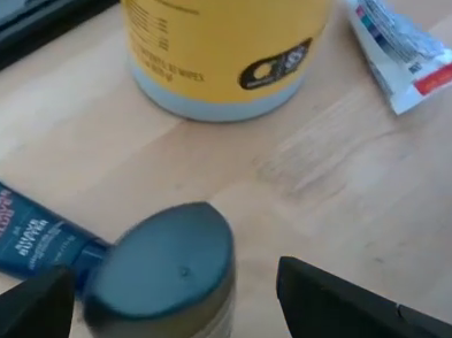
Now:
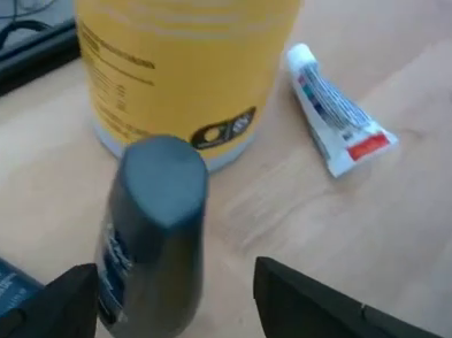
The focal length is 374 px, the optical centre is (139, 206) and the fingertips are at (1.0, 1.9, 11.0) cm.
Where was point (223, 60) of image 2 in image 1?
out of view
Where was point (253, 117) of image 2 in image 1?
[308, 51]
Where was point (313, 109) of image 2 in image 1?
[373, 42]
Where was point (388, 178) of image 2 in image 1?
out of view
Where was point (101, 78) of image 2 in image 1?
[141, 14]
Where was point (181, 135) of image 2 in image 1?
[228, 73]
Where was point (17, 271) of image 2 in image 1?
[64, 220]
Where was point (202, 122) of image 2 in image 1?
[253, 57]
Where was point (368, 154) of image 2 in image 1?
[440, 87]
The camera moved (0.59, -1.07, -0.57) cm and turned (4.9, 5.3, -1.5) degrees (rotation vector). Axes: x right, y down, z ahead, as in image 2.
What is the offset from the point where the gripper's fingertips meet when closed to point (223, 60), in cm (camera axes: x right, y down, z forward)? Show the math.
Same point in image 1: out of view, so can't triangulate
Estimated depth ~ 15.3 cm
Right of the camera = (x - centre x) * depth / focal length = (223 - 139) * 15.3 / 374 = 3.4 cm
Down from the camera = (y - centre y) * depth / focal length = (60 - 206) * 15.3 / 374 = -6.0 cm
Offset = (right, down, depth) - fingertips = (3.4, -6.0, 15.3) - (1.0, 1.9, 11.0) = (2.4, -7.9, 4.3) cm
Between the fingers? no
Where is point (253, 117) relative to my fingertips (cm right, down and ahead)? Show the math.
Same point in image 1: (308, 51)
Lens distortion: small, but the parallax is too slight for a reliable depth
Estimated depth ~ 20.1 cm
Right of the camera = (x - centre x) * depth / focal length = (253 - 139) * 20.1 / 374 = 6.1 cm
Down from the camera = (y - centre y) * depth / focal length = (117 - 206) * 20.1 / 374 = -4.8 cm
Offset = (right, down, depth) - fingertips = (6.1, -4.8, 20.1) - (1.0, 1.9, 11.0) = (5.1, -6.7, 9.1) cm
Between the fingers? no
